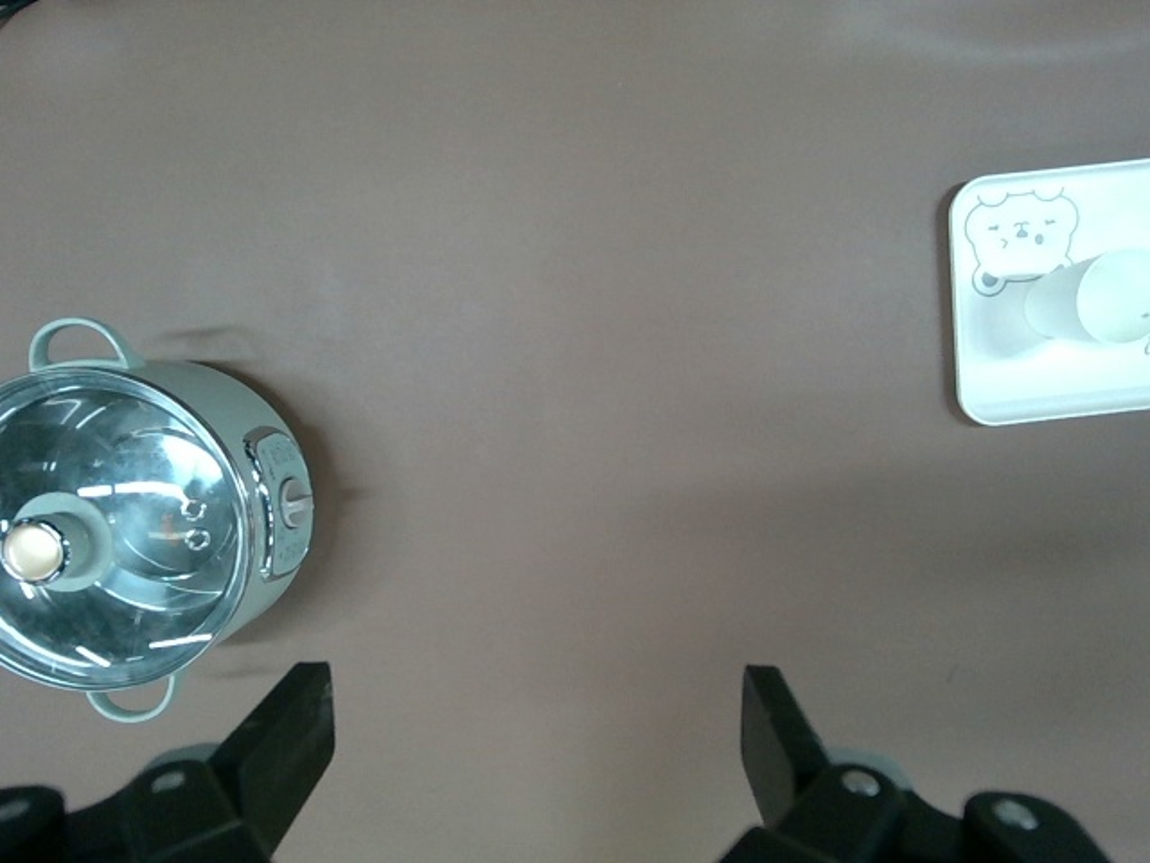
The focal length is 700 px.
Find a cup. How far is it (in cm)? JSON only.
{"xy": [1091, 301], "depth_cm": 56.5}
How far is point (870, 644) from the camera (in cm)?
66.3
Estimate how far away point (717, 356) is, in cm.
63.2
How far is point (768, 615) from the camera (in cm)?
65.9
